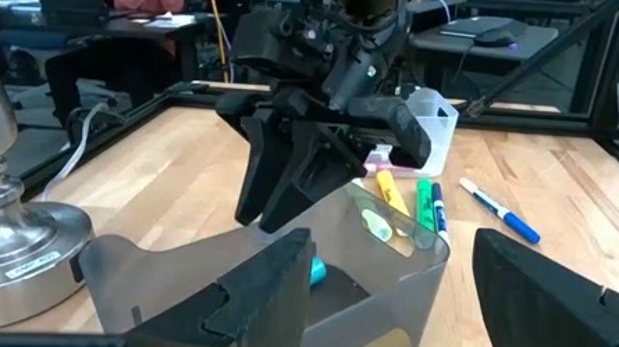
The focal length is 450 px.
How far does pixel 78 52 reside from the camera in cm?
237.5

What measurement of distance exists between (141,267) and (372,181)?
12.09 inches

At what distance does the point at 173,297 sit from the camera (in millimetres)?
314

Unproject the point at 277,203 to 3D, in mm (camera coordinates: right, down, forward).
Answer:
(-20, 19, 291)

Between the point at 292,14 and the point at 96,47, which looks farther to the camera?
the point at 96,47

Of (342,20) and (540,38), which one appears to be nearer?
(342,20)

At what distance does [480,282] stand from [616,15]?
28.21 inches

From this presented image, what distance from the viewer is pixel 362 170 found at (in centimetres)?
31.8

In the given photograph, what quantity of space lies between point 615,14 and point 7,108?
746mm

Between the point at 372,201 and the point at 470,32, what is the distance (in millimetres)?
923

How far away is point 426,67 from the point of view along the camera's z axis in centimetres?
104.9

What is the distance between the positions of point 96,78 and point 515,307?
8.937 feet

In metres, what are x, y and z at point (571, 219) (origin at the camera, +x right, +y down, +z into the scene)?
(0.282, 0.050, 0.463)

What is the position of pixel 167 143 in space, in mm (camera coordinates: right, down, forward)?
(-188, -40, 618)

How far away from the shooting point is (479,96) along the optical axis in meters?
0.72

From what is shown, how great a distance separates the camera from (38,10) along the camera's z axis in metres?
2.07

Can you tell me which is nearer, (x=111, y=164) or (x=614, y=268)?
(x=614, y=268)

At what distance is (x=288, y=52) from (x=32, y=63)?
3487 mm

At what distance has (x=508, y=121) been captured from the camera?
695 mm

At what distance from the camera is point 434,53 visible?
3.375 ft

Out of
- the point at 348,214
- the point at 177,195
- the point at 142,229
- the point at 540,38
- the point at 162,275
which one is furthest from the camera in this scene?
the point at 540,38

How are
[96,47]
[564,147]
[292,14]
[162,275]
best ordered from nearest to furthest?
[292,14] < [162,275] < [564,147] < [96,47]

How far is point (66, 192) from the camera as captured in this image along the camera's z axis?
489 mm
